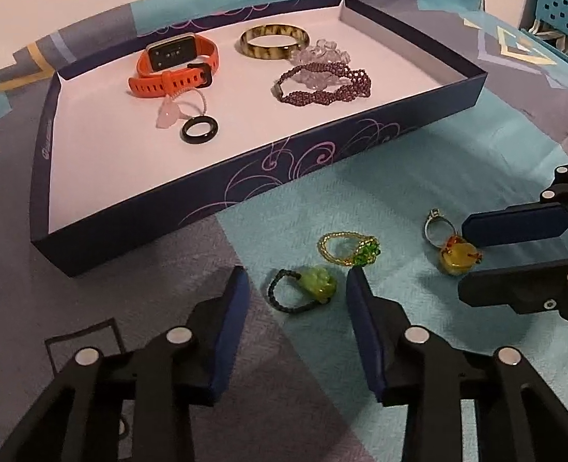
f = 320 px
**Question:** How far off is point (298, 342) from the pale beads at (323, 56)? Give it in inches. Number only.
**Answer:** 7.8

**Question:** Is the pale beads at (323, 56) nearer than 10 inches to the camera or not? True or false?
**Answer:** True

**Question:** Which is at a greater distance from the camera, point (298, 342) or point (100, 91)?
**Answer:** point (100, 91)

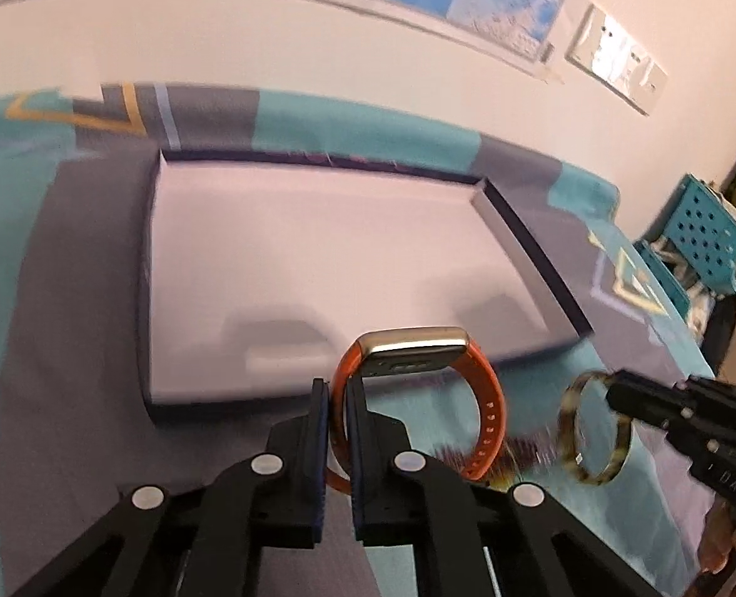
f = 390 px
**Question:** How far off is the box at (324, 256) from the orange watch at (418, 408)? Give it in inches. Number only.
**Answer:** 4.6

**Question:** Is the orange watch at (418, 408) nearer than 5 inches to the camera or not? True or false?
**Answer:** False

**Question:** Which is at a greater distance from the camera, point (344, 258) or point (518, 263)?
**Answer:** point (518, 263)

